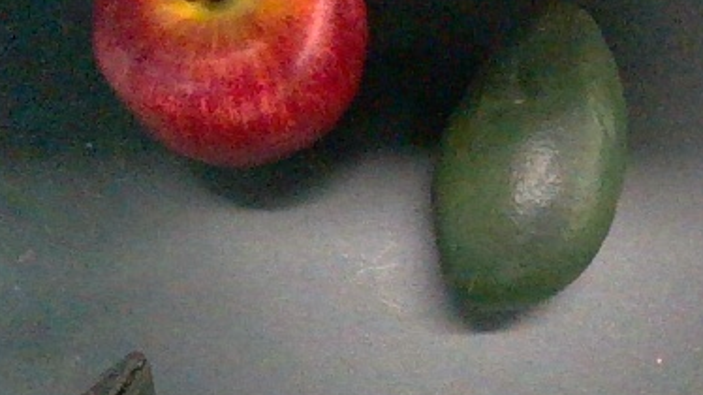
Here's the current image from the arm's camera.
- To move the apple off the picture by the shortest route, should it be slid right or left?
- left
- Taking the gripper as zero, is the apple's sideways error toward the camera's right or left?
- left
